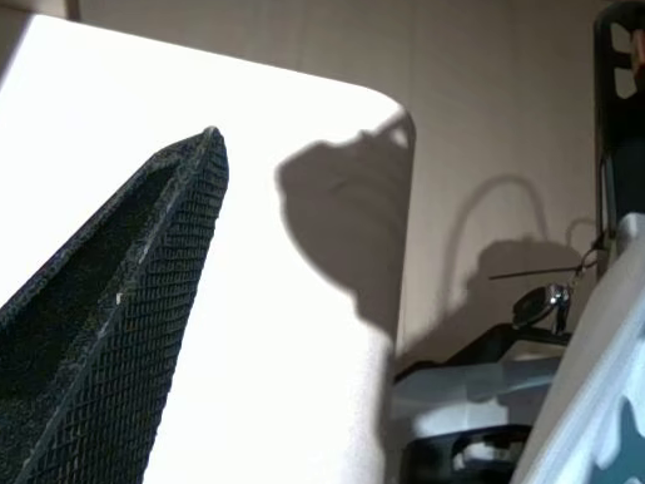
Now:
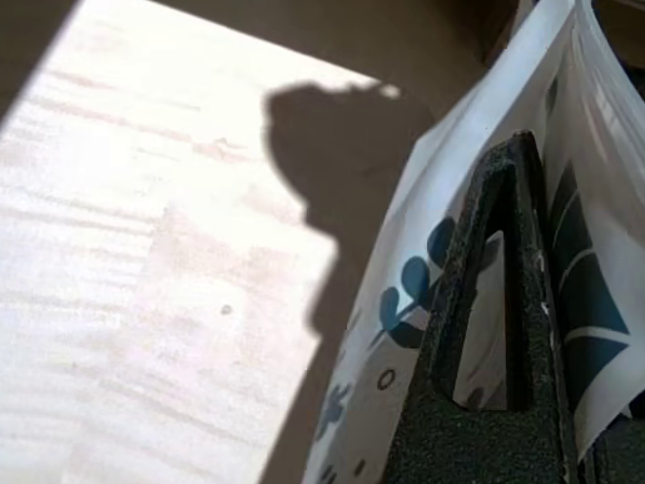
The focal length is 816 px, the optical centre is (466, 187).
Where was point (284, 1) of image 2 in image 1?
out of view
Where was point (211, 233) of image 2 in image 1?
hidden
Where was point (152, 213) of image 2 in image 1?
hidden
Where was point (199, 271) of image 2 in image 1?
hidden
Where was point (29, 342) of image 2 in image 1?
out of view
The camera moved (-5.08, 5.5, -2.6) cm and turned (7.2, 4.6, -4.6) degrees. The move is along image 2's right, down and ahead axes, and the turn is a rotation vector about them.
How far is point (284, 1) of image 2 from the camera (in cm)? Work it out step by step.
Match in image 1: out of view, so can't triangulate
Depth by eye ≈ 170.4 cm
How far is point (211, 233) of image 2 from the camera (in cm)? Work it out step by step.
Match in image 1: hidden, so can't triangulate
Depth by eye ≈ 37.0 cm
